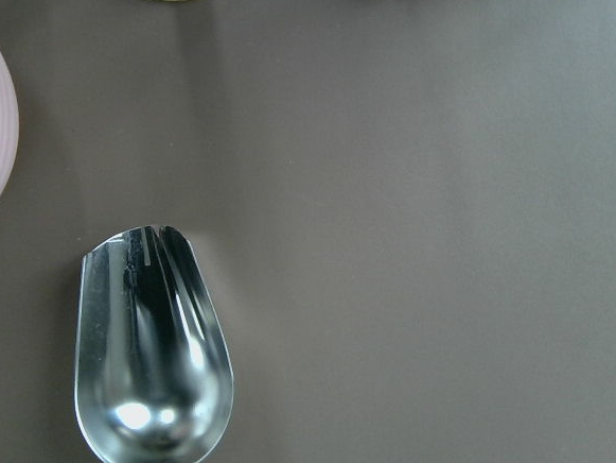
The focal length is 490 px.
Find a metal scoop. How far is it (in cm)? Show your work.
Position in the image: (153, 375)
Endpoints: (76, 344), (225, 344)
Size in the image = 225 − 76 = 149 px
True size ≈ 9.4 cm
Distance from the camera = focal length × true size / size in the image = 490 × 9.4 / 149 = 30.9 cm
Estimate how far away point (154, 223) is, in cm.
32.7
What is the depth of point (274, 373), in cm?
32.8
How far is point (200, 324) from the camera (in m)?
0.311
